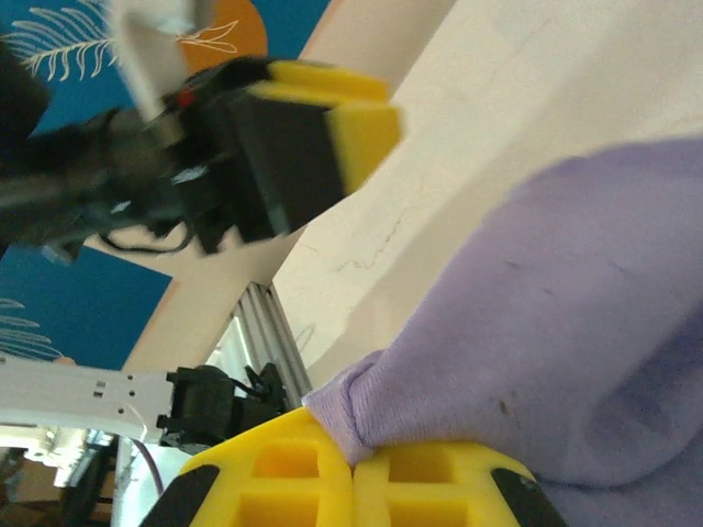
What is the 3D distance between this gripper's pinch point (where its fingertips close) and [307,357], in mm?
470

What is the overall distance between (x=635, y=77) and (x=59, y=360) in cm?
85.8

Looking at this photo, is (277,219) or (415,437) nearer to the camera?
(415,437)

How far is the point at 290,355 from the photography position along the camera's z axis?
587mm

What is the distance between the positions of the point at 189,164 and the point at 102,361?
0.705 m

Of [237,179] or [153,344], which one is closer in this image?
[237,179]

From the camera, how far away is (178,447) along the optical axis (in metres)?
0.439

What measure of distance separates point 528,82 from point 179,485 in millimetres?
472

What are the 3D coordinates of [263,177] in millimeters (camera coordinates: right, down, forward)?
(-34, -34, 169)

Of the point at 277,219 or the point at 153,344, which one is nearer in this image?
the point at 277,219

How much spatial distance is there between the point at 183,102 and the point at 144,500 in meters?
0.845

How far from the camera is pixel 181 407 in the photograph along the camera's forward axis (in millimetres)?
442

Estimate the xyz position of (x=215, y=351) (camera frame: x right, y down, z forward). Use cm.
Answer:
(-24.1, 16.0, 77.9)

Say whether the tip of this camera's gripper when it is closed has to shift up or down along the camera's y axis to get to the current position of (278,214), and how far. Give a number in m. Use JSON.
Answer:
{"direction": "up", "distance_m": 0.054}

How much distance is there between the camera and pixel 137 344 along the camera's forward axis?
752 millimetres

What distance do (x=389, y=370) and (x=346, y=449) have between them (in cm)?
1.5

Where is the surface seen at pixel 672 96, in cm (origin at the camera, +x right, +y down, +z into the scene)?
(23.5, -12.2, 31.0)

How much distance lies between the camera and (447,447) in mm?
70

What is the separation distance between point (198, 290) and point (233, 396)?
1.032 ft

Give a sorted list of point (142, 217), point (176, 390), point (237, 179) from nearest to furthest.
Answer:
point (237, 179), point (142, 217), point (176, 390)

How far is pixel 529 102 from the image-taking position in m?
0.418

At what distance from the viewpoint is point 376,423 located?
7.0 cm

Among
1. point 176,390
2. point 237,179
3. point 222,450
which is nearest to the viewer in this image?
point 222,450

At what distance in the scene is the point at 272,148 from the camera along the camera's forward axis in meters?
0.161

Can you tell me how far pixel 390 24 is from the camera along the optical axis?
26.37 inches

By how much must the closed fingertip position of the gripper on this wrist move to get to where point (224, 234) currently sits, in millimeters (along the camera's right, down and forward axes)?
(-55, -46, 93)

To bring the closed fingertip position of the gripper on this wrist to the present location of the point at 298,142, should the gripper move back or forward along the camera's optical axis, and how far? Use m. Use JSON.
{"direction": "forward", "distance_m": 0.068}
